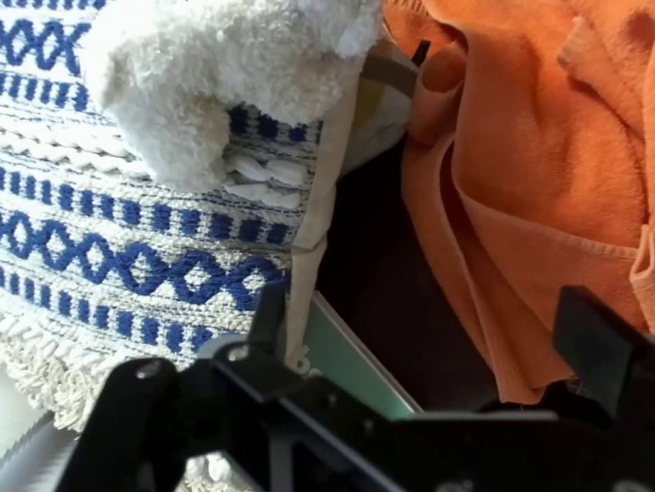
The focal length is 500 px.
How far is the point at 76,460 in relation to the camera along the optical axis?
8.3 centimetres

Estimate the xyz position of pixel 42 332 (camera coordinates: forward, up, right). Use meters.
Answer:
(0.393, -0.068, -0.225)

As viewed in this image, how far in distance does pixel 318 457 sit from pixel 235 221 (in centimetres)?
25.6

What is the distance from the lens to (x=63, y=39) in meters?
0.370

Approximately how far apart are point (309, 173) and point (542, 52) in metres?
0.238

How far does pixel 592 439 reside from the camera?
0.090 meters

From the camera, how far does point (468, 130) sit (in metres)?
0.377

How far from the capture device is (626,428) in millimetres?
84

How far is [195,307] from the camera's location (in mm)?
335

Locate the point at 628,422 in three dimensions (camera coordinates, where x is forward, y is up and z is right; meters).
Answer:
(0.086, -0.030, 0.051)

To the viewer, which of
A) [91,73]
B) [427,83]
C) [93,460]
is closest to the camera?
[93,460]

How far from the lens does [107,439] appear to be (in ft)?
0.287

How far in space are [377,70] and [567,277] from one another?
212 millimetres

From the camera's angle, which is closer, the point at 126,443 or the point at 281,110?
the point at 126,443

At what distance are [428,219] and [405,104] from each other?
0.093 metres

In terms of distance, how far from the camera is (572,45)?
1.198ft

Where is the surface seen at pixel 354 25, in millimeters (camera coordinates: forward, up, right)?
(254, 111, 14)

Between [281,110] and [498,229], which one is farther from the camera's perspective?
[498,229]

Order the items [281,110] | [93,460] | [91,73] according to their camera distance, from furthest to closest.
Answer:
1. [281,110]
2. [91,73]
3. [93,460]

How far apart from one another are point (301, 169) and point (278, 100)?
0.207 feet

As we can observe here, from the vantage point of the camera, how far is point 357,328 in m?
0.440

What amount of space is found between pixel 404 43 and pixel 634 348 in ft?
1.256
